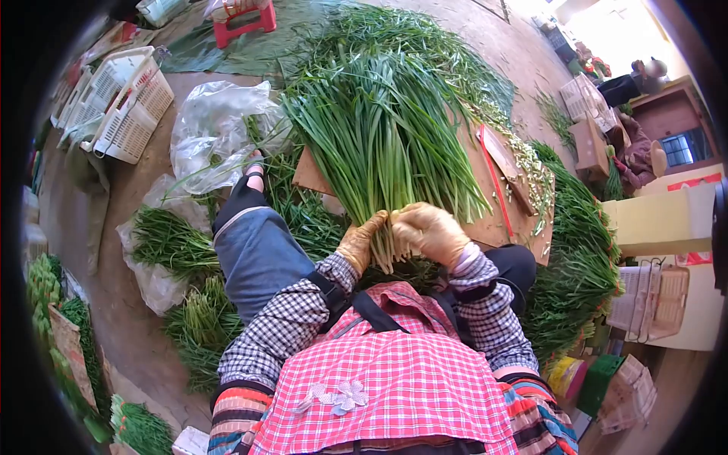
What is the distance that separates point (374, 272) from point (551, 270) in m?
0.77

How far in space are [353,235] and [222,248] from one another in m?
0.23

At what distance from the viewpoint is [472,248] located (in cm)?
32.9

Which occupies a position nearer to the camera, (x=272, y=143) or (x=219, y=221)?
(x=219, y=221)

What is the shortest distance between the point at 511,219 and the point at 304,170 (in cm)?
53.9

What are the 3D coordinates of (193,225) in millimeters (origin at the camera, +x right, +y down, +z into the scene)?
(-676, -41, 669)

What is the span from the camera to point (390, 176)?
0.40m

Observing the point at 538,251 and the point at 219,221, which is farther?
the point at 538,251

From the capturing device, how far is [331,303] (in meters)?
0.37

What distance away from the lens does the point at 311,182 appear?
42.9cm

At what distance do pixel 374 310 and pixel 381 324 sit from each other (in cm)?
2.3

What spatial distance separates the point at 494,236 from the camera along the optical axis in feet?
1.78

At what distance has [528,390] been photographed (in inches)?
7.05

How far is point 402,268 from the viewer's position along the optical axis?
72.0 cm

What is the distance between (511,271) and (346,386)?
43.3 centimetres

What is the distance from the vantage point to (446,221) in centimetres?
33.8

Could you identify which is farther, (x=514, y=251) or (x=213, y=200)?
(x=213, y=200)

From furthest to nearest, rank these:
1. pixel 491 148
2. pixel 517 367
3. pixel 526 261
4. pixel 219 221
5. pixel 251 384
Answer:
pixel 491 148, pixel 526 261, pixel 219 221, pixel 517 367, pixel 251 384

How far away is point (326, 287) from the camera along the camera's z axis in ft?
1.18

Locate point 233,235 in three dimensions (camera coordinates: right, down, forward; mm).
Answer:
(-227, -2, 321)

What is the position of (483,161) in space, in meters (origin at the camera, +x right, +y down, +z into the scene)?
(0.284, -0.200, 0.545)

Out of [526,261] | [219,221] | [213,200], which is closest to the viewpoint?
[219,221]

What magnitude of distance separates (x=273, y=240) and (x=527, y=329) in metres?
1.00
